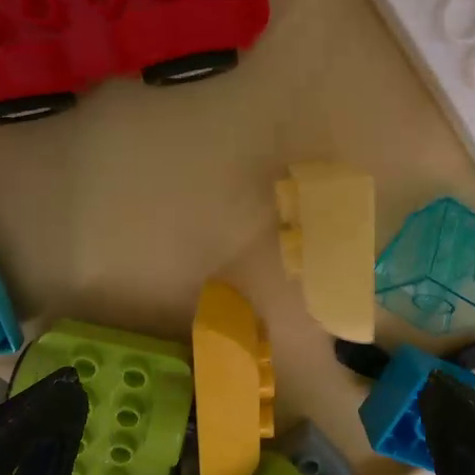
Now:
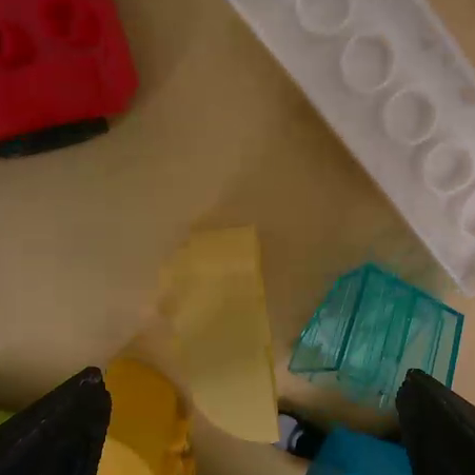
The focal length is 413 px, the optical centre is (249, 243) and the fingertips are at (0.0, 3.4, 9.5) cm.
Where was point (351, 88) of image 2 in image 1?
[449, 39]
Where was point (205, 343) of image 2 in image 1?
[322, 248]
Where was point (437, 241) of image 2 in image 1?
out of view
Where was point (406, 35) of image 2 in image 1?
out of view
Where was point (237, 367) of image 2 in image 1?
[347, 270]
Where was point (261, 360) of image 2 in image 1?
[368, 264]
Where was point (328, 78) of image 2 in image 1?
[431, 29]
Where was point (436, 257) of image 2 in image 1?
out of view
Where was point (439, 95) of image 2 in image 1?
out of view
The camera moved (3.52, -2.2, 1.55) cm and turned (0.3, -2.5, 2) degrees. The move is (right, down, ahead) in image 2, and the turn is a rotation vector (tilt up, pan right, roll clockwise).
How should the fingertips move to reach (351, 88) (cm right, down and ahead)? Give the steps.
Match in image 1: (449, 39)
Lens distortion: small
Corrected for the turn = (449, 39) rotated by (-0.3, 2.5, -2) degrees = (464, 30)
Disparity in x = 464 − 351 = 113 px
Pixels from centre = 464 − 249 = 215 px
Depth = (focal length × move right − pixels from centre × move ahead) ÷ disparity = (413 × 3.52 − 215 × 1.55) ÷ 113 = (1453.76 − 333.25) ÷ 113 = 1120.51 ÷ 113 = 9.9 cm
Right of the camera = (x − centre x) × depth ÷ focal length = (351 − 249) × 9.9 ÷ 413 = 2.4 cm
Down from the camera = (y − centre y) × depth ÷ focal length = (88 − 243) × 9.9 ÷ 413 = -3.7 cm
Offset = (right, down, depth) − fingertips = (2.4, -3.7, 9.9) − (0.0, 3.4, 9.5) = (2.4, -7.1, 0.4) cm
Would the fingertips close on that exact spot? no
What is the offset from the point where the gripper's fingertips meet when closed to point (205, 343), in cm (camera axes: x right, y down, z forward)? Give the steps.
Match in image 1: (322, 248)
Lens distortion: small
Corrected for the turn = (322, 248) rotated by (-0.3, 2.5, -2) degrees = (341, 247)
Disparity in x = 341 − 205 = 136 px
Pixels from centre = 341 − 249 = 92 px
Depth = (focal length × move right − pixels from centre × move ahead) ÷ disparity = (413 × 3.52 − 92 × 1.55) ÷ 136 = (1453.76 − 142.6) ÷ 136 = 1311.16 ÷ 136 = 9.6 cm
Right of the camera = (x − centre x) × depth ÷ focal length = (205 − 249) × 9.6 ÷ 413 = -1.0 cm
Down from the camera = (y − centre y) × depth ÷ focal length = (343 − 243) × 9.6 ÷ 413 = 2.3 cm
Offset = (right, down, depth) − fingertips = (-1.0, 2.3, 9.6) − (0.0, 3.4, 9.5) = (-1.0, -1.1, 0.1) cm
Would the fingertips close on that exact spot? maybe
